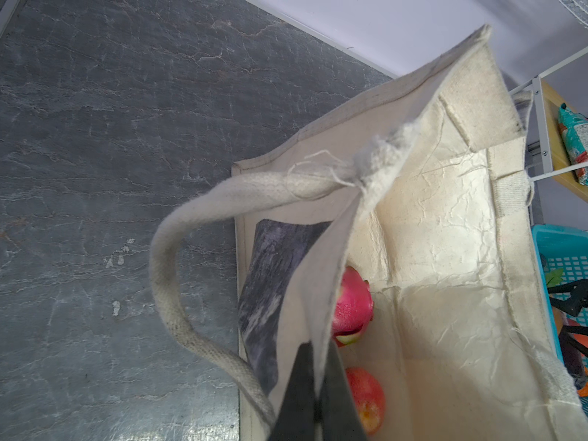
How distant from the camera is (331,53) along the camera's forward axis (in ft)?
1.57

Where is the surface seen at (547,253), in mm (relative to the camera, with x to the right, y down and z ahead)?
(620, 74, 559)

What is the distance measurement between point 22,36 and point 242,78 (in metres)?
0.25

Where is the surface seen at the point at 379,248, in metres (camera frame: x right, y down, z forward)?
(0.116, 0.035, 0.328)

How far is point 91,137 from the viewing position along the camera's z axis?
0.31 meters

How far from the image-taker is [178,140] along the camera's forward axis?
0.34 m

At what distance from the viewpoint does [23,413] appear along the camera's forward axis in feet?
0.80

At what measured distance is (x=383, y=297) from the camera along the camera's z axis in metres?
0.33

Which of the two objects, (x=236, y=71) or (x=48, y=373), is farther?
(x=236, y=71)

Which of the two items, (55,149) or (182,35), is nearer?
(55,149)

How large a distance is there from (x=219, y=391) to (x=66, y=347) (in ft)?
0.52

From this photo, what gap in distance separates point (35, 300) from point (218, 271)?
0.17m

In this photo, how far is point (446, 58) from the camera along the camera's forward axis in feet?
0.34

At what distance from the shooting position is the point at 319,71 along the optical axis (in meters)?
0.46

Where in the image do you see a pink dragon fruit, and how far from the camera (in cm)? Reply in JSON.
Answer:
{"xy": [352, 301], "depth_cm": 26.8}

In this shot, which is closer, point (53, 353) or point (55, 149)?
point (53, 353)

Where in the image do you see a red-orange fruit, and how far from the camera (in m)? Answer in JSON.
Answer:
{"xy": [365, 393], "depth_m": 0.264}

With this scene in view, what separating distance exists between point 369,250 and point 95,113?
1.234 feet

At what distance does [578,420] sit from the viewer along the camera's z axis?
17.8 centimetres
